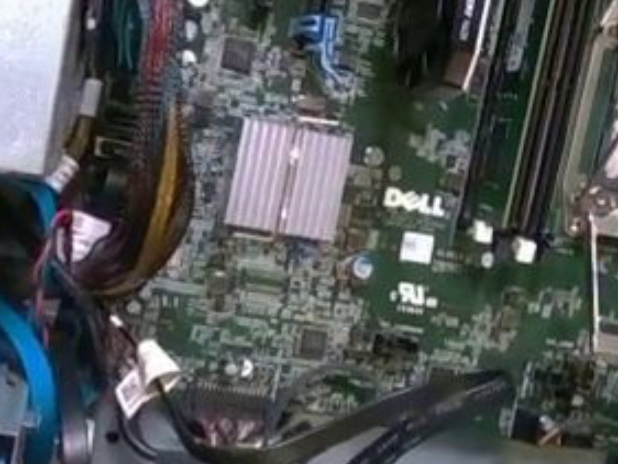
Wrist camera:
Of the surface at (108, 278) and the surface at (612, 242), the lower depth value goes to the surface at (108, 278).
As the crow flies, the surface at (564, 242) to the surface at (223, 62) is 161 mm.
Looking through the camera, the surface at (78, 344) is about 255 mm away.
The surface at (251, 210) lies at roughly 332 mm from the camera.
When the surface at (564, 242) and the surface at (102, 71) are compared by distance to the camera, the closer is the surface at (102, 71).
The image puts the surface at (223, 62) at a depth of 329 mm.
